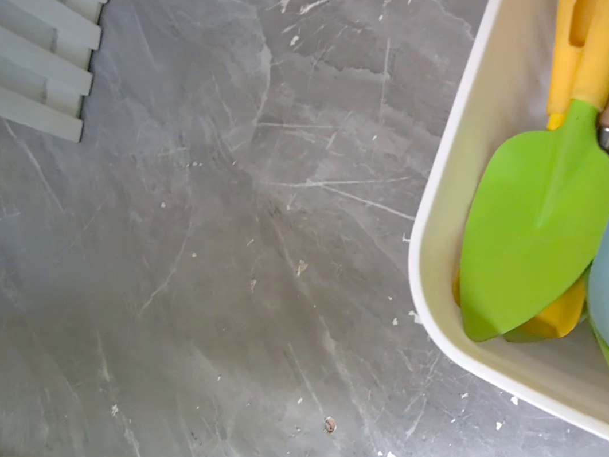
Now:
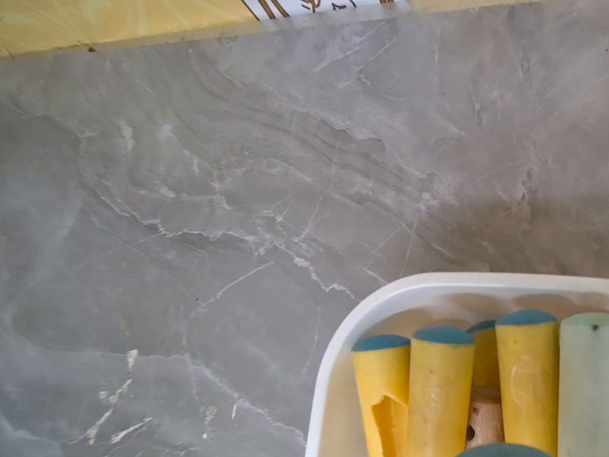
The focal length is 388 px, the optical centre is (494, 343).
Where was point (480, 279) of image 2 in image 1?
out of view
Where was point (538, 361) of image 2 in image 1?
out of view
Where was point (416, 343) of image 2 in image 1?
out of view
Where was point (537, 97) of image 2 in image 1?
out of view
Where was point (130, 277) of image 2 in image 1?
out of view
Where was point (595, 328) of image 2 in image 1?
out of view
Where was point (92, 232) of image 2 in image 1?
out of view
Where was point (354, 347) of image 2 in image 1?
out of view
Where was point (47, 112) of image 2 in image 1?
out of view
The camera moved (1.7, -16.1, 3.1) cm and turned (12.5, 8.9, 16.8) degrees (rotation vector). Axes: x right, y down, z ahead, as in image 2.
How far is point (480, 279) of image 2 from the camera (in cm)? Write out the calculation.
Same point in image 1: out of view, so can't triangulate
Depth by eye: about 16.2 cm
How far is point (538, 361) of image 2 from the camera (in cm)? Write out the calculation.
Same point in image 1: out of view, so can't triangulate
Depth by eye: about 15.0 cm
